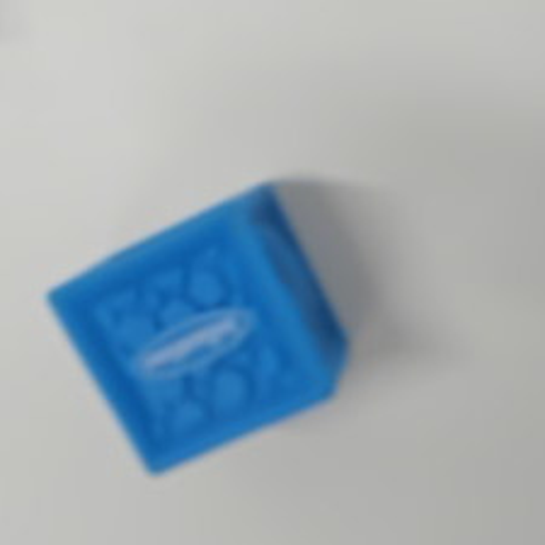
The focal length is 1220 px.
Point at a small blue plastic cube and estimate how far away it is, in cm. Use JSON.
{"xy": [209, 335], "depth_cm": 30.5}
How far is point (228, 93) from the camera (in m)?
0.334
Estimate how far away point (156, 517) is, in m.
0.370
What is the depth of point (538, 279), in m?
0.348
